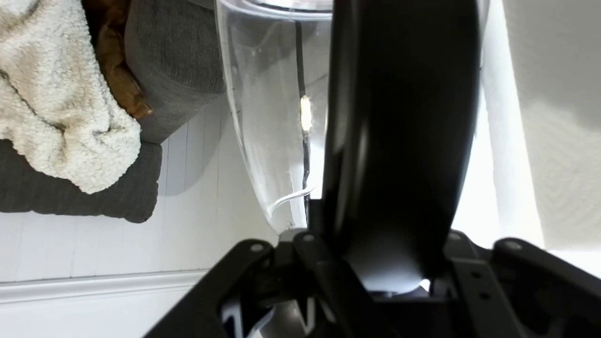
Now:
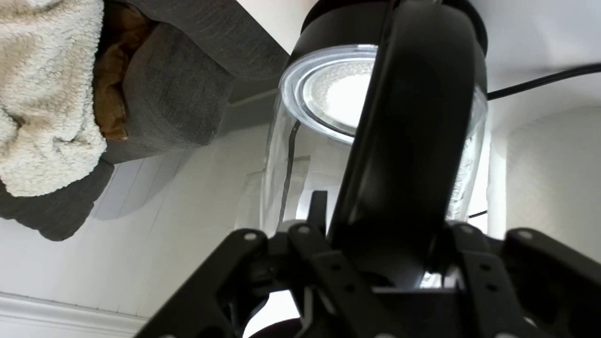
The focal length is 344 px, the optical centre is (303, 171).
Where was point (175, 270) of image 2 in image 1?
[251, 220]
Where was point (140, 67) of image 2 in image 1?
[133, 38]
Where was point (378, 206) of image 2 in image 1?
moved
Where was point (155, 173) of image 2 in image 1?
[202, 142]
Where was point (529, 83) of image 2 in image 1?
out of view
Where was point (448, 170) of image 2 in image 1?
moved
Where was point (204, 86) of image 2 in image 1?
[198, 34]
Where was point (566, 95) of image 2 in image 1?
out of view
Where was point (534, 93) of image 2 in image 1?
out of view
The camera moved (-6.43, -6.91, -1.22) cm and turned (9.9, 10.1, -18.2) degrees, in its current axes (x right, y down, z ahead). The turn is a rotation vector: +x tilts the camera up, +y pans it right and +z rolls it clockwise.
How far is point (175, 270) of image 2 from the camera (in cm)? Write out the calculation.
Same point in image 1: (251, 220)
Lens distortion: small
With the camera's turn undone = (251, 220) rotated by (-9.9, -10.1, 18.2) degrees = (160, 255)
Parallax in x = 160 - 175 = -15 px
Pixels from centre = 160 - 303 = -143 px
Depth = (focal length * move right - pixels from centre * move ahead) / parallax = (344 * (-6.43) - (-143) * (-1.22)) / (-15) = (-2211.92 - 174.46) / (-15) = -2386.38 / (-15) = 159.1 cm
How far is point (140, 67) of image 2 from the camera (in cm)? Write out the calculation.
Same point in image 1: (133, 38)
Lens distortion: small
With the camera's turn undone = (133, 38) rotated by (-9.9, -10.1, 18.2) degrees = (110, 36)
Parallax in y = 36 - 67 = -31 px
Pixels from centre = 36 - 171 = -135 px
Depth = (focal length * move down - pixels from centre * move ahead) / parallax = (344 * (-6.91) - (-135) * (-1.22)) / (-31) = (-2377.04 - 164.7) / (-31) = -2541.74 / (-31) = 82.0 cm
